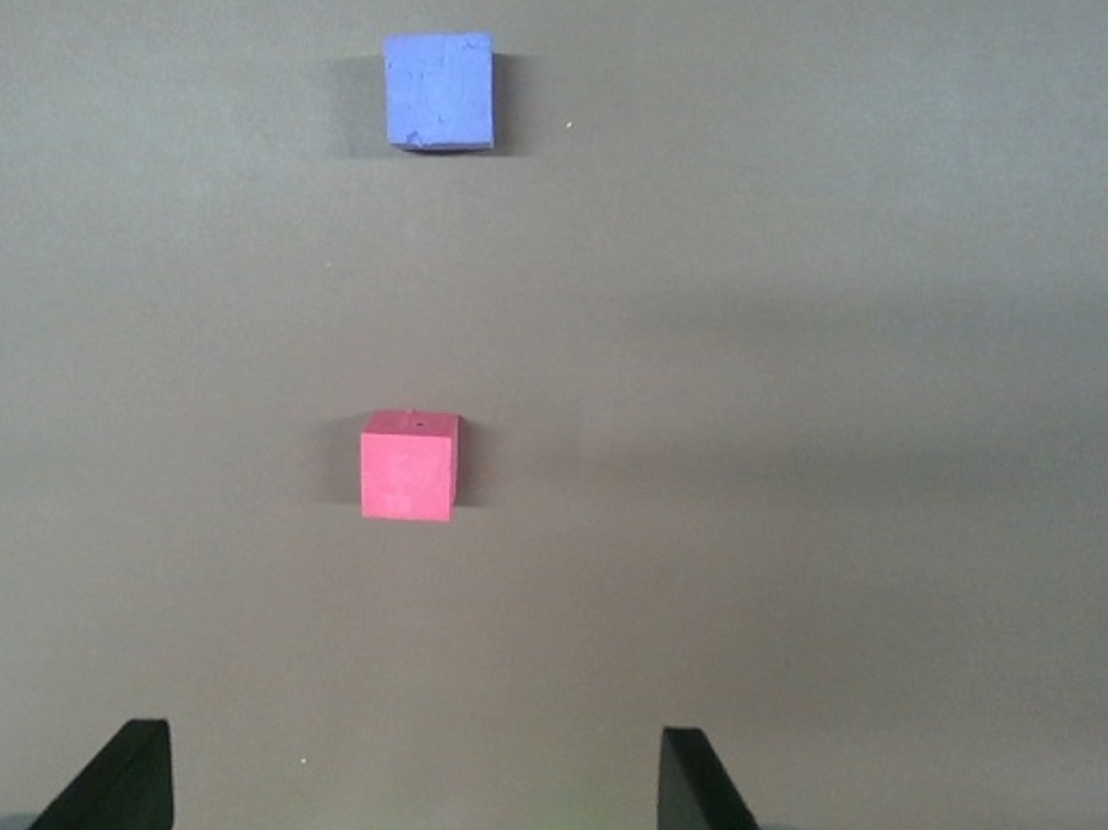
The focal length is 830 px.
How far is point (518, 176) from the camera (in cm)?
54.4
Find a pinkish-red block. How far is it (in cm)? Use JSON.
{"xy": [407, 446], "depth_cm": 54.1}
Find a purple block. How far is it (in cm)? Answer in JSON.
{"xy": [435, 71], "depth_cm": 47.3}
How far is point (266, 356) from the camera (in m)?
0.59
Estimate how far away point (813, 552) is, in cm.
61.2
